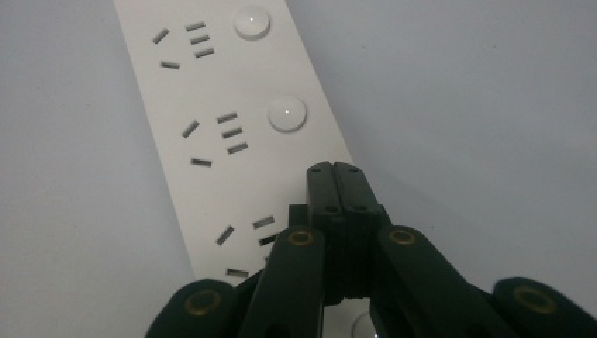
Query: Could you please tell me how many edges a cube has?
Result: A cube has twelve edges.
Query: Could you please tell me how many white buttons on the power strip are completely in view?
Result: Two white buttons are completely in view.
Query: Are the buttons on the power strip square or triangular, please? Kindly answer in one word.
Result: Round
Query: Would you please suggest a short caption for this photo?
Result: Dark gripper above a power strip
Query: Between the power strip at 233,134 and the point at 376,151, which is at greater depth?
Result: The point at 376,151.
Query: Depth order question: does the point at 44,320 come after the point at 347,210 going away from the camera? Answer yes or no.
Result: Yes.
